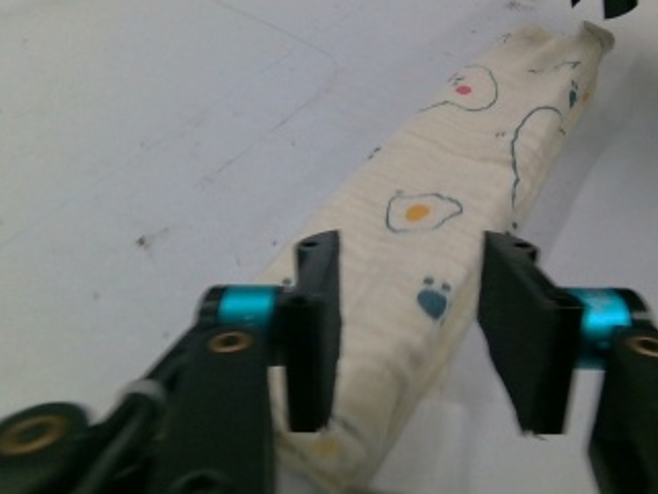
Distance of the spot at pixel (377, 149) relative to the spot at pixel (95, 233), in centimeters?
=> 12.9 centimeters.
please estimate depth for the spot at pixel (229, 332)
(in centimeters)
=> 7.1 centimeters.
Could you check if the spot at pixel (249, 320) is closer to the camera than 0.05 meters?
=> No.
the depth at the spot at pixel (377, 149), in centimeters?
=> 21.9 centimeters.
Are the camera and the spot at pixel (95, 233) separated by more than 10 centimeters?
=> Yes.
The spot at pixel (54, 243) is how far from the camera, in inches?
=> 7.3 inches.
